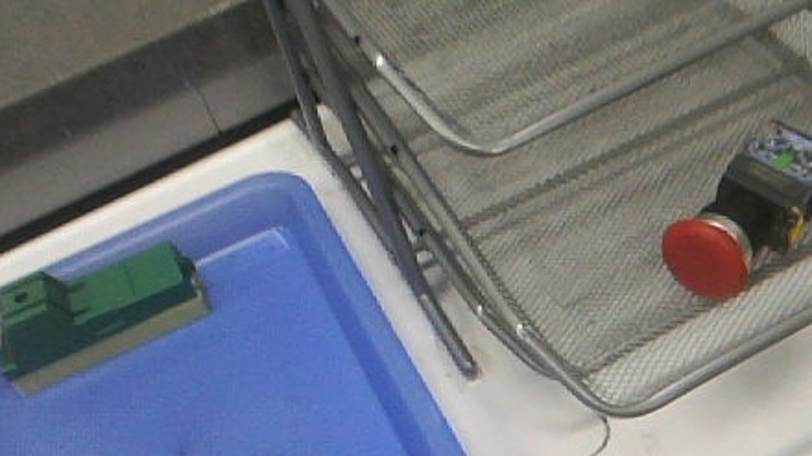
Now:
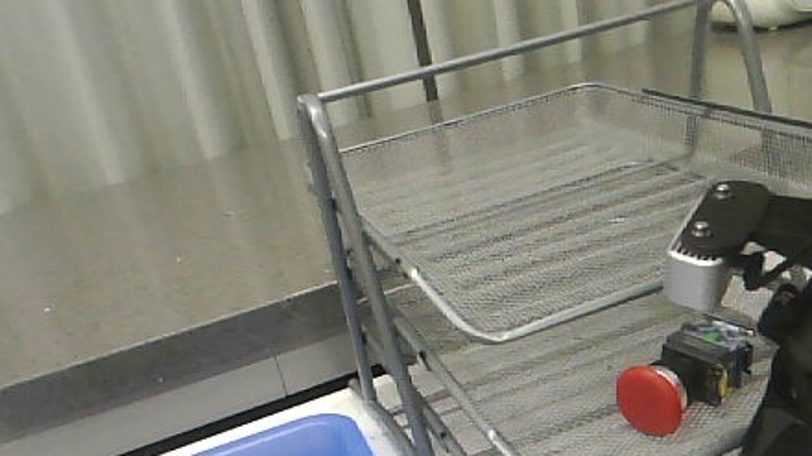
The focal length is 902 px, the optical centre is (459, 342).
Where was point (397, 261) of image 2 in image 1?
[356, 39]
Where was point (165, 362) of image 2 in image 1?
[67, 112]
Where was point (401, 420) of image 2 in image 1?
[356, 171]
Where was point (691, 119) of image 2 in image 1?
out of view
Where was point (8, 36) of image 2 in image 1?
out of view
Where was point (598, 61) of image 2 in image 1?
out of view
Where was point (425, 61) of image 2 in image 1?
out of view
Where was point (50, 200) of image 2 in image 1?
out of view
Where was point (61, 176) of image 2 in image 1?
out of view
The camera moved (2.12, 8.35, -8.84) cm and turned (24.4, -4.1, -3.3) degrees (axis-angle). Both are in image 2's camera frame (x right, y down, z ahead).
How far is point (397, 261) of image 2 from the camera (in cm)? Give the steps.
In image 1: (356, 39)
Lens distortion: small
With the camera's turn undone = (356, 39) rotated by (-24.4, 4.1, 3.3) degrees = (431, 431)
Shift in y = 431 − 261 = 170 px
Pixels from centre = 431 − 342 = 89 px
Depth = (focal length × move down − pixels from centre × move ahead) ÷ shift = (902 × 8.35 − 89 × (-8.84)) ÷ 170 = (7531.7 − (-786.76)) ÷ 170 = 8318.46 ÷ 170 = 48.9 cm
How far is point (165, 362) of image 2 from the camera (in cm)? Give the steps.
In image 1: (67, 112)
Lens distortion: small
With the camera's turn undone = (67, 112) rotated by (-24.4, 4.1, 3.3) degrees = (151, 484)
Shift in y = 484 − 362 = 122 px
Pixels from centre = 484 − 342 = 142 px
Depth = (focal length × move down − pixels from centre × move ahead) ÷ shift = (902 × 8.35 − 142 × (-8.84)) ÷ 122 = (7531.7 − (-1255.28)) ÷ 122 = 8786.98 ÷ 122 = 72.0 cm
